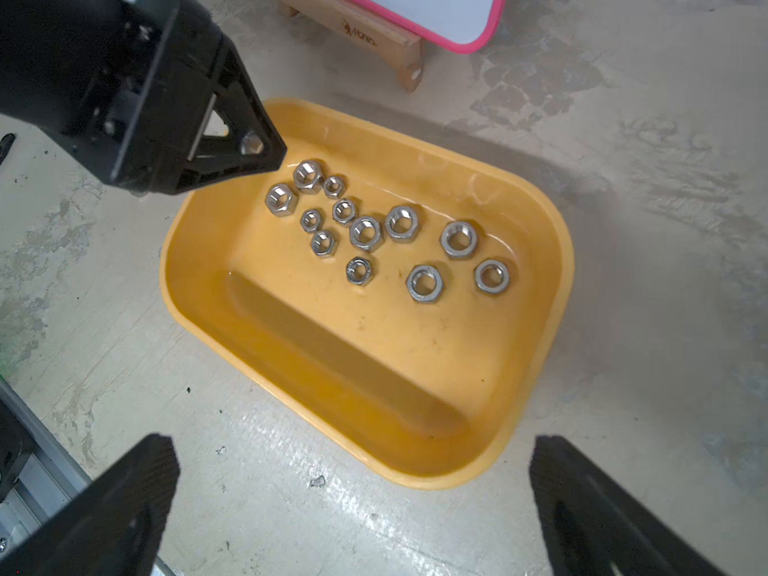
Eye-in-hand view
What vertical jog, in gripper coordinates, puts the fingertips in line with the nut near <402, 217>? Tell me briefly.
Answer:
Move the gripper 26 millimeters down.
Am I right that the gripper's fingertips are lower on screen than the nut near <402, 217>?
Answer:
Yes.
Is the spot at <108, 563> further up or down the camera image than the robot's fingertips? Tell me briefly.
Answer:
In the camera image, the spot at <108, 563> appears further down.
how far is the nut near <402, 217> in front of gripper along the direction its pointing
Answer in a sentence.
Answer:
Ignoring sideways offset, the nut near <402, 217> is ahead of the fingertips along the gripper's pointing direction by 208 millimeters.
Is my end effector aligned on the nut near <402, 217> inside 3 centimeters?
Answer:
No
